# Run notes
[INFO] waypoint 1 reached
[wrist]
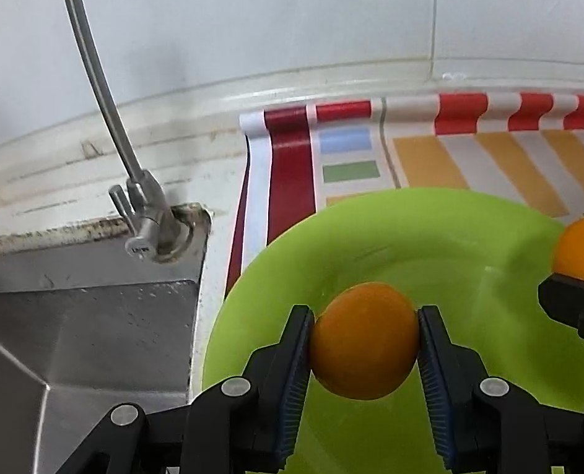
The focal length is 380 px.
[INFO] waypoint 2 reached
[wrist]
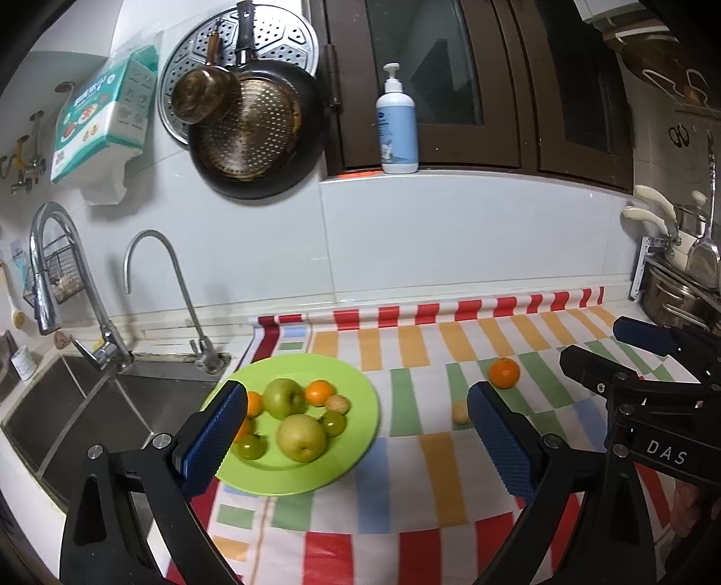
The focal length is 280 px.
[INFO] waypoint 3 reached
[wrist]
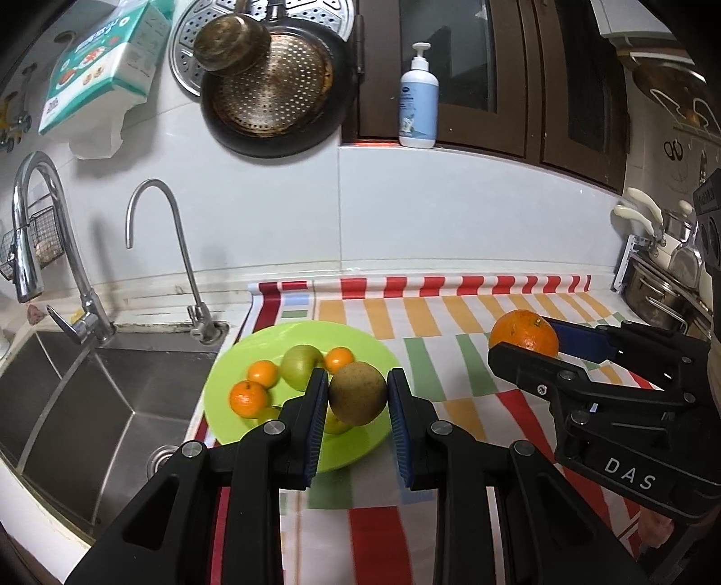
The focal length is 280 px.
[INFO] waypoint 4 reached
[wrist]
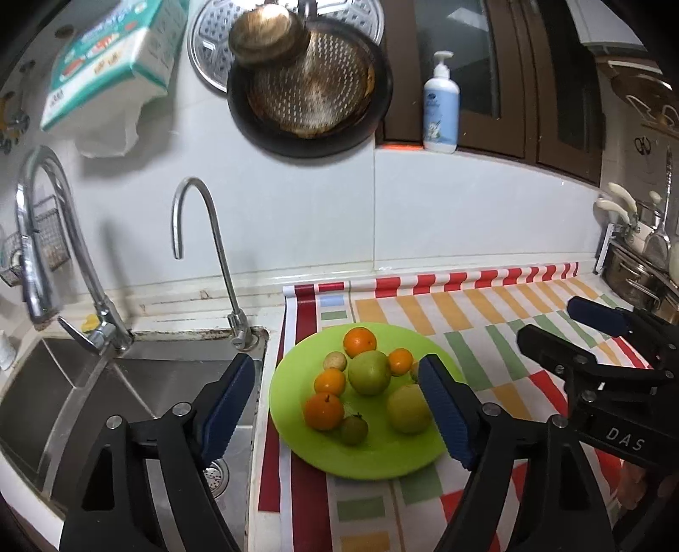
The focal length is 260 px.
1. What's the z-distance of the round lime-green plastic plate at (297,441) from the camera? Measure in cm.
21.3 centimeters
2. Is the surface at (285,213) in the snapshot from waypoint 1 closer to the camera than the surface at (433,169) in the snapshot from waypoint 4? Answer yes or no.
yes
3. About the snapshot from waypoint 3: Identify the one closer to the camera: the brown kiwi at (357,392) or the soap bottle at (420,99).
the brown kiwi
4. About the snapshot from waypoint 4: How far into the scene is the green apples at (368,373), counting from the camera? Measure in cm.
25.7 centimeters
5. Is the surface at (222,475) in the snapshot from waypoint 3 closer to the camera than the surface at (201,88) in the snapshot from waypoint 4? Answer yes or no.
yes
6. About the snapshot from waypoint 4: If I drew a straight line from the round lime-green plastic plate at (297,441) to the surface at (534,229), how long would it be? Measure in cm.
57.9 centimeters
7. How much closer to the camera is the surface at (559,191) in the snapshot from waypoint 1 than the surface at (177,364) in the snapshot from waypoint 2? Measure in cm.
21.4 centimeters
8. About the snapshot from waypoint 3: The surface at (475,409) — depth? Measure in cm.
26.8 centimeters
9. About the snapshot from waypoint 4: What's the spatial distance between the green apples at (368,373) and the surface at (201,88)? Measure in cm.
44.8 centimeters
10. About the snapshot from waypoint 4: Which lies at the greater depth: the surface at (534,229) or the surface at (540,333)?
the surface at (534,229)
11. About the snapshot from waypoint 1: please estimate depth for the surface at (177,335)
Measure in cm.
22.7 centimeters
